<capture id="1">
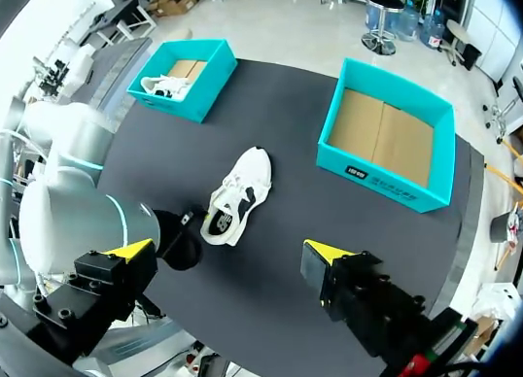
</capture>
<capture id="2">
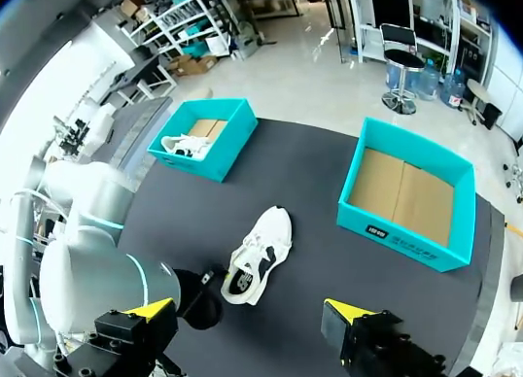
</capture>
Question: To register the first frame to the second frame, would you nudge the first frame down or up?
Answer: down

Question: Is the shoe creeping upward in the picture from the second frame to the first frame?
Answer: yes

